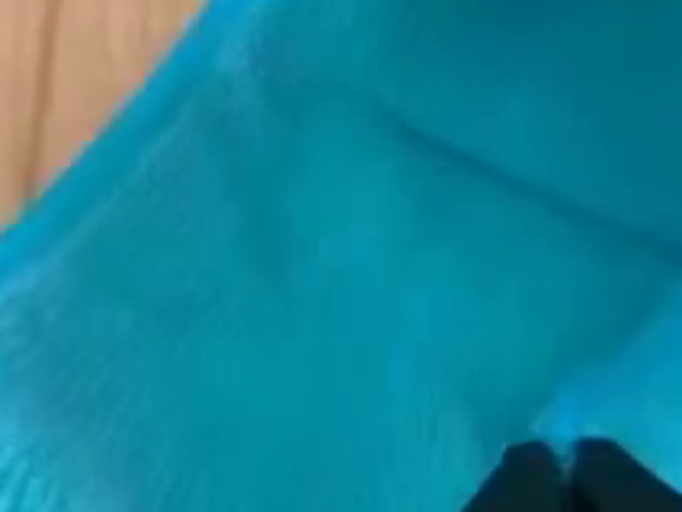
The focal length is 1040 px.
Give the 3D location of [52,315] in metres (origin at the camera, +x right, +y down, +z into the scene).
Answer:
(-0.041, 0.009, 0.154)

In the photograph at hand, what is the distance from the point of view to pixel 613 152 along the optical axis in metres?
0.155

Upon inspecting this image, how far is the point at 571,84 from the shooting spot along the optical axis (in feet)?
0.516

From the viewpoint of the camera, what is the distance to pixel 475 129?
16.3cm

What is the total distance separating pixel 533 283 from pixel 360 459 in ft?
0.120

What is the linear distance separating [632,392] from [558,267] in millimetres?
24

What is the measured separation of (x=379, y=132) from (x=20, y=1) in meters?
0.071

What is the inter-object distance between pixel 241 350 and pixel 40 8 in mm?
79

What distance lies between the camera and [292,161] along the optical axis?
0.545 feet

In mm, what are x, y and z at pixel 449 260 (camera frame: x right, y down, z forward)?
(17, 1, 156)

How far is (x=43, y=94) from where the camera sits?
0.595ft

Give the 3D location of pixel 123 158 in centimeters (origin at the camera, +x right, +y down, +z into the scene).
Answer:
(-3.4, -1.5, 16.9)

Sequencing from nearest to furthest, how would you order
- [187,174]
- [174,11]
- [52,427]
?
[52,427] → [187,174] → [174,11]

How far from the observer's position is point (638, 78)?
15.3cm

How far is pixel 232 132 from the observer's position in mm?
169

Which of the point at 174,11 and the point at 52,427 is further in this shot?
the point at 174,11

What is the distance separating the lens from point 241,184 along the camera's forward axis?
0.165 m

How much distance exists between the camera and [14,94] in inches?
7.15

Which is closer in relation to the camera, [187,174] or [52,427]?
[52,427]

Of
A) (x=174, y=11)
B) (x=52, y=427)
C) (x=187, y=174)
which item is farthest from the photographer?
(x=174, y=11)

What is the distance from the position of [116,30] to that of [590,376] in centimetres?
10.3
